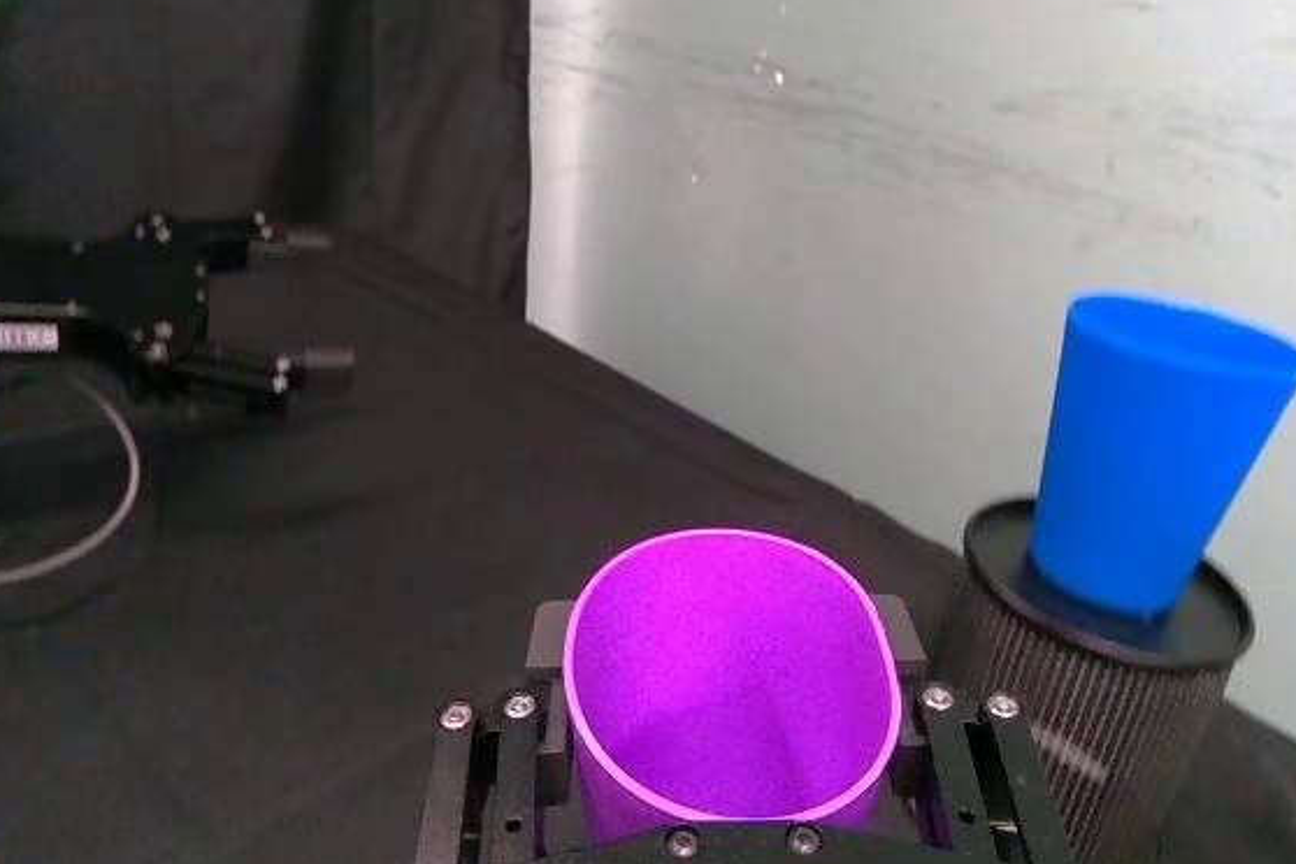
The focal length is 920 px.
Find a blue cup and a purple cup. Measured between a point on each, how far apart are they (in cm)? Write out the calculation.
Blue cup: at (1174, 393), depth ~ 23.7 cm
Purple cup: at (735, 695), depth ~ 16.9 cm
Offset across the image ~ 13.1 cm
Depth offset = 23.7 - 16.9 = 6.8 cm
Distance = sqrt(offset across the image**2 + depth offset**2) = sqrt(13.1**2 + 6.8**2) = 14.8 cm
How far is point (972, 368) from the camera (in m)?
0.755
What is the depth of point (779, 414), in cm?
91.2
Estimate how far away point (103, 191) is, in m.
0.755
